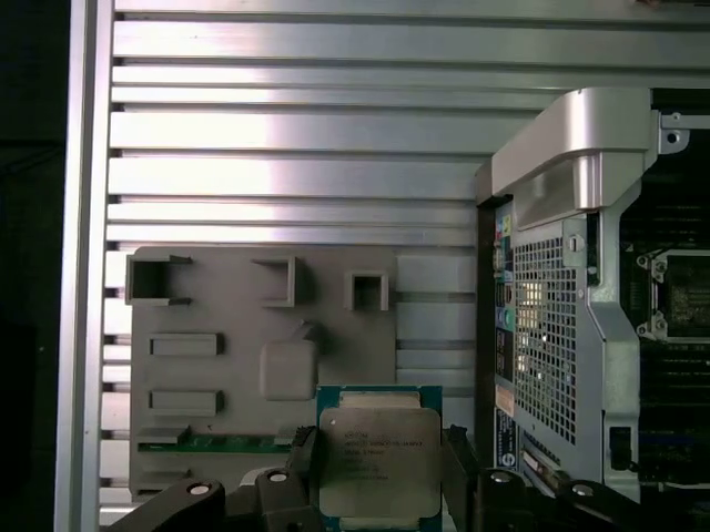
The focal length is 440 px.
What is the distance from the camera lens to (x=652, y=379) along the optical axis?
348 millimetres

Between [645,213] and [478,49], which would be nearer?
[645,213]

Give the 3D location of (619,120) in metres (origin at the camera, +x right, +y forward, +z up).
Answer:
(0.123, 0.202, 0.071)

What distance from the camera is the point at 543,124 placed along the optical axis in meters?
0.231

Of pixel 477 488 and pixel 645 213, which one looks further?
pixel 645 213

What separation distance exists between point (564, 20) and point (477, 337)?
11.15 inches

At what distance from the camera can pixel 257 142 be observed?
0.373m

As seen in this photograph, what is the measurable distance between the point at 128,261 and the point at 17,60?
4.343 ft

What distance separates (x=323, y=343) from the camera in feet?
1.191

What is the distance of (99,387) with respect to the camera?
367 millimetres

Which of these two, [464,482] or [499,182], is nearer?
[464,482]

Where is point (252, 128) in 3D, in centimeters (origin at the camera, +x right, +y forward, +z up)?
(-8.6, 37.3, 12.3)

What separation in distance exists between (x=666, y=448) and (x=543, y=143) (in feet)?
0.852

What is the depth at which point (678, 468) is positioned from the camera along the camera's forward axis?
0.297 metres

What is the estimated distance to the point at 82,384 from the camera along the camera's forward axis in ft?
1.219

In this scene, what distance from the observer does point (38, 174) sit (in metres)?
1.211

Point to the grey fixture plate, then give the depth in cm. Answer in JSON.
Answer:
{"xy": [223, 321], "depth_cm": 36.2}

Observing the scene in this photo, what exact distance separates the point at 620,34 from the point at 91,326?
0.518 m

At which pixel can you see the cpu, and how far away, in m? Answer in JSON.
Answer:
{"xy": [379, 459], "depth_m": 0.153}
